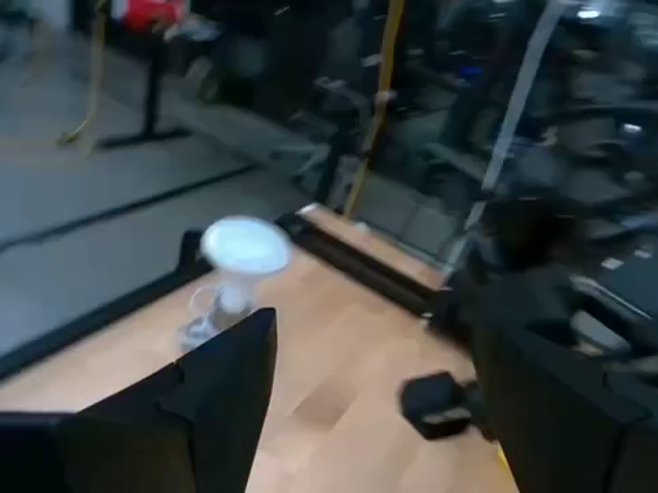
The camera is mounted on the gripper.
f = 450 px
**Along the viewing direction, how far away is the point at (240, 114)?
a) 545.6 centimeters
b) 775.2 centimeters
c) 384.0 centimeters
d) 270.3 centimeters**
c

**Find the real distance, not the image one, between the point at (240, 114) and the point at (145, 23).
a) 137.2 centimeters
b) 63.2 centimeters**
a

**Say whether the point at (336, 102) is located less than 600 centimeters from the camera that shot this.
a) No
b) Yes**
b

